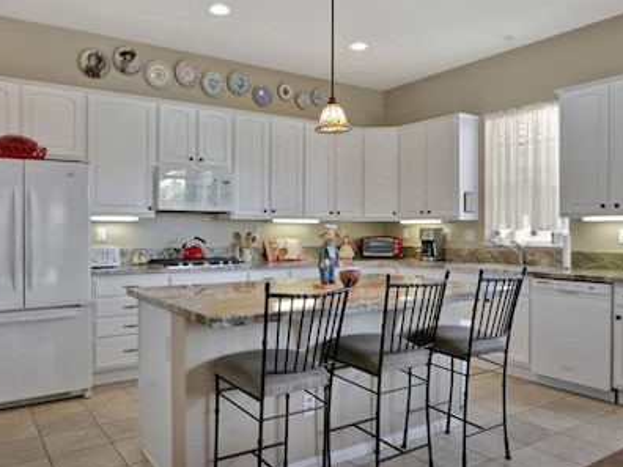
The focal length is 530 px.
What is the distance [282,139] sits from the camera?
5.65m

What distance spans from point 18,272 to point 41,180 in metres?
0.68

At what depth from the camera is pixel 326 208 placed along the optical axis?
5.99m

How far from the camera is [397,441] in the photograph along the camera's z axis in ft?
10.4

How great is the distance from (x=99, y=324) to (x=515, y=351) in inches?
137

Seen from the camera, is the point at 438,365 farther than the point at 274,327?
Yes

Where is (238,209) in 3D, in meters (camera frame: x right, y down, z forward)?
(-0.74, -0.24, 5.35)

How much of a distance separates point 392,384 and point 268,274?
7.34 feet

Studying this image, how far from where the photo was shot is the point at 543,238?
5.13 m

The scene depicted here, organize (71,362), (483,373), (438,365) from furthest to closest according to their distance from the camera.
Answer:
(483,373) → (71,362) → (438,365)

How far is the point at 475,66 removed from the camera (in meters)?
5.68

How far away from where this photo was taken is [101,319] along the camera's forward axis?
14.1ft

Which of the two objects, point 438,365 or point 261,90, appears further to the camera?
point 261,90

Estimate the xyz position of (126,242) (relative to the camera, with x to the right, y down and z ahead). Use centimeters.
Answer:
(-173, 9, 497)

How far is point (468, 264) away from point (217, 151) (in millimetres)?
2742

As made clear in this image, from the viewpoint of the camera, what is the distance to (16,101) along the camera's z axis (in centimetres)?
420

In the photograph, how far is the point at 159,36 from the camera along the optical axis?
16.1 feet

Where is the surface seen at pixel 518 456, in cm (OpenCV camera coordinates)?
(116, 126, 303)

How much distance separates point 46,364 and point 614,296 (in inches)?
163

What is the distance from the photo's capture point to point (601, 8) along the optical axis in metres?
4.30

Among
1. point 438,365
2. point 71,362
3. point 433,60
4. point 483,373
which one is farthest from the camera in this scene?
point 433,60

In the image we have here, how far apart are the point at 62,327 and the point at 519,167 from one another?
4.32 metres
